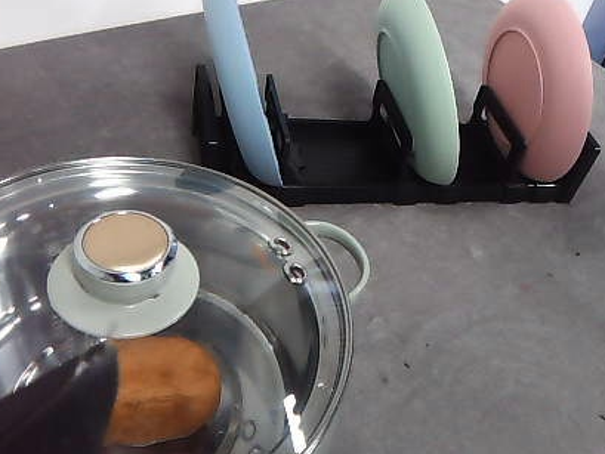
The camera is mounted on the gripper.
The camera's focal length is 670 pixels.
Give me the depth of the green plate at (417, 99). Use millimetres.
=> 586 millimetres
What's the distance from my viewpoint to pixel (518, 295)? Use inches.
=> 24.4 inches
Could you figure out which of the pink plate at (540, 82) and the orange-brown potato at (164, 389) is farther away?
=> the pink plate
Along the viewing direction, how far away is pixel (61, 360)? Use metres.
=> 0.454 metres
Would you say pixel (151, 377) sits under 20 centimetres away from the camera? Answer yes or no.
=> no
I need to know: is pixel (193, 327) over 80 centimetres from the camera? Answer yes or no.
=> no
